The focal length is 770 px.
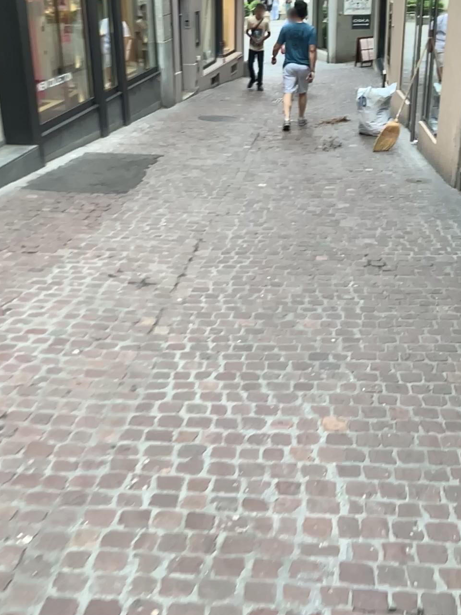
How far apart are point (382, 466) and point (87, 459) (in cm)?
107

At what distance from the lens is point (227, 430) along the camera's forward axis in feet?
10.0

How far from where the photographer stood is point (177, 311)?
4280 mm

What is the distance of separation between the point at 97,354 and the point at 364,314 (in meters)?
1.41

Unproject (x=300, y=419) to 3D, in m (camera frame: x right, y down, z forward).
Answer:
(0.28, 0.45, 3.11)

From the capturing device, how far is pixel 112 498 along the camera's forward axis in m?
2.64

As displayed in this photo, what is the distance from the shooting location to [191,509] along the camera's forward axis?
257cm

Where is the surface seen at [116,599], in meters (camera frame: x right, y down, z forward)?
(-0.32, 0.81, 2.20)

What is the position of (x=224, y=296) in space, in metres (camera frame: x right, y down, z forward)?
(-0.04, -0.06, 4.47)

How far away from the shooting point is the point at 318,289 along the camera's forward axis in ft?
14.8

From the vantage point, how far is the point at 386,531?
95.8 inches

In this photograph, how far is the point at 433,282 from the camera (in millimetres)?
4511

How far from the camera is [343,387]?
3.36 meters

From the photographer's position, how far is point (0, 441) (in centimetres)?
301
